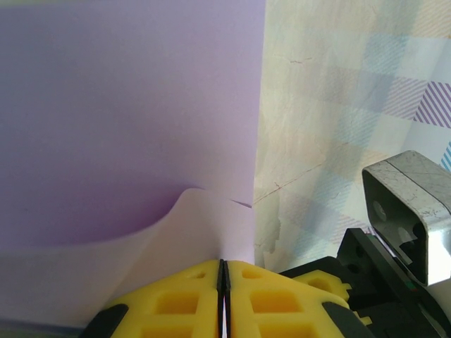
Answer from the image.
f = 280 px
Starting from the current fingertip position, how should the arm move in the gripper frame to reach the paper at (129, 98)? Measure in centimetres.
left: 1.8 / up: 6.2 / back: 1.6
